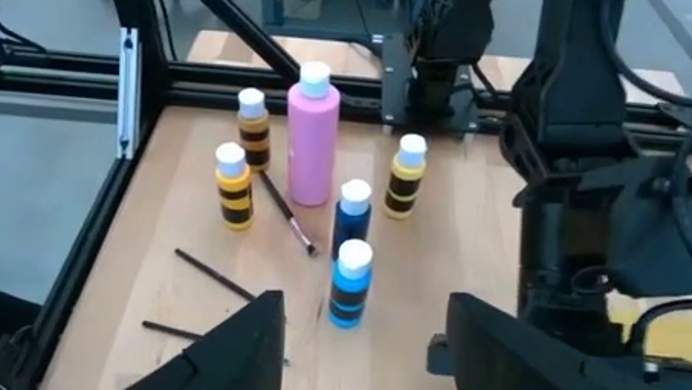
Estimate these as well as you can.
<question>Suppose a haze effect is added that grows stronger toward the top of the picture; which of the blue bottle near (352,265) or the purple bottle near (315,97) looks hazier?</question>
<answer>the purple bottle</answer>
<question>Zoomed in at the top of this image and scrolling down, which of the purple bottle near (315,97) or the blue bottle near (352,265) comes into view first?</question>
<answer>the purple bottle</answer>
